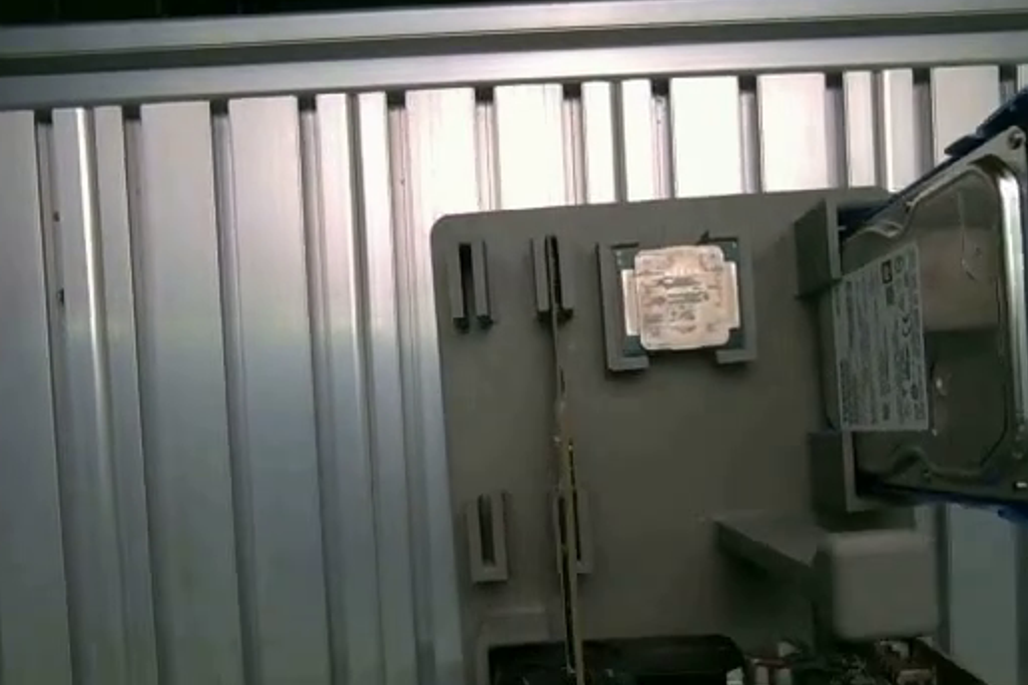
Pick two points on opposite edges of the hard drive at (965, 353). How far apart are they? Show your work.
Actual size ≈ 10.1 cm
Opposite edges: (955, 159), (974, 498)
Size in pixels = sqrt((974 - 955)^2 + (498 - 159)^2) = 340 px
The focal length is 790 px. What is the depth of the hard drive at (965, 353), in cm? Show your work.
Depth = focal length * actual size / size in pixels = 790 * 10.1 / 340 = 23.5 cm
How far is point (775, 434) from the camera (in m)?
0.35
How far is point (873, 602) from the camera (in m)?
0.21
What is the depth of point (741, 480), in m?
0.35
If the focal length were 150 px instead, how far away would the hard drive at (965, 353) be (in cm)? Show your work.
Depth = focal length * actual size / size in pixels = 150 * 10.1 / 340 = 4.5 cm
